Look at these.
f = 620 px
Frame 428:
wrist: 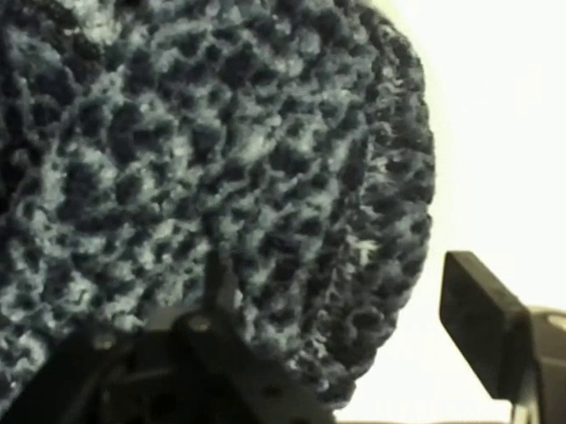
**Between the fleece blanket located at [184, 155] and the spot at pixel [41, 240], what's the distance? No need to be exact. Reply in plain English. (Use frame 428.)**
Straight-line distance, the fleece blanket located at [184, 155] to the spot at pixel [41, 240]: 47 mm.

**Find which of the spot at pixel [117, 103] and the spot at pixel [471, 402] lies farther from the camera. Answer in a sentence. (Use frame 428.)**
Of the pair the spot at pixel [117, 103] and the spot at pixel [471, 402], the one farther out is the spot at pixel [471, 402].

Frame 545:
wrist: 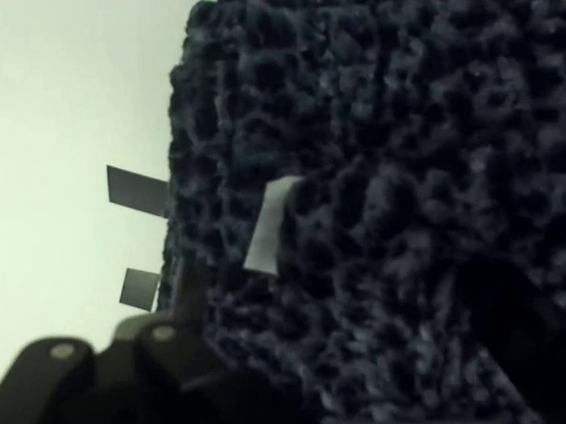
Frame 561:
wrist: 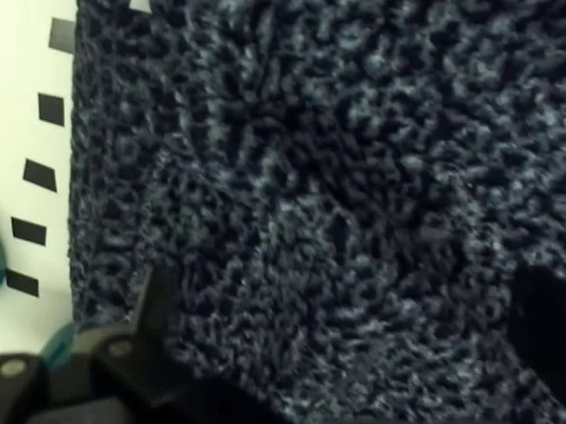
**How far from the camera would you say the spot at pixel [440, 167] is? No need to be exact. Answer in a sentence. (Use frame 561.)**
Measured from the camera, the spot at pixel [440, 167] is 254 mm away.

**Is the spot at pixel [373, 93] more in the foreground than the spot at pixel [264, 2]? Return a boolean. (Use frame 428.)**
False

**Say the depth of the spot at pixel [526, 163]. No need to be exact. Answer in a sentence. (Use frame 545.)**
Looking through the camera, the spot at pixel [526, 163] is about 153 mm away.

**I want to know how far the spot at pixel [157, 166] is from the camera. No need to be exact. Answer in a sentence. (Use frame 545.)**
The spot at pixel [157, 166] is at a depth of 301 mm.

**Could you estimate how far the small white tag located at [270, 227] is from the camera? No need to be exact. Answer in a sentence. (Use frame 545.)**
The image puts the small white tag located at [270, 227] at a depth of 168 mm.

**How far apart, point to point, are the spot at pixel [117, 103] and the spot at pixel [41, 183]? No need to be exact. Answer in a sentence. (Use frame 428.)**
The vector from the spot at pixel [117, 103] to the spot at pixel [41, 183] has a length of 32 mm.

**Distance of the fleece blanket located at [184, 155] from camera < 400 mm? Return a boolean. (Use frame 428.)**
True

